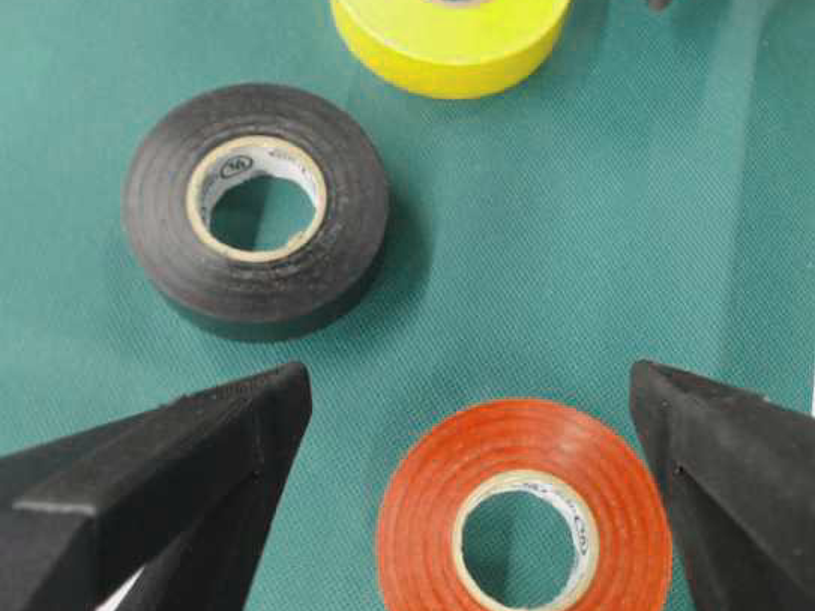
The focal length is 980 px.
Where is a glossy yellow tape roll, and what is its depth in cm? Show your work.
Pixel: (439, 47)
Endpoints: (344, 39), (556, 39)
Size in pixels = 556 - 344 = 212 px
Real size ≈ 6.2 cm
Depth = focal length × real size / size in pixels = 980 × 6.2 / 212 = 28.7 cm
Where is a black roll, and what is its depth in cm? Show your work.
Pixel: (231, 135)
Endpoints: (125, 211), (387, 211)
Size in pixels = 387 - 125 = 262 px
Real size ≈ 6.8 cm
Depth = focal length × real size / size in pixels = 980 × 6.8 / 262 = 25.4 cm
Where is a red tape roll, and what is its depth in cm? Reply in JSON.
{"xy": [542, 448], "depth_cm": 24.4}
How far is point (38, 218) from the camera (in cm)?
26.7
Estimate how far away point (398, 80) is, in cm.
28.6
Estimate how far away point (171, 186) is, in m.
0.255
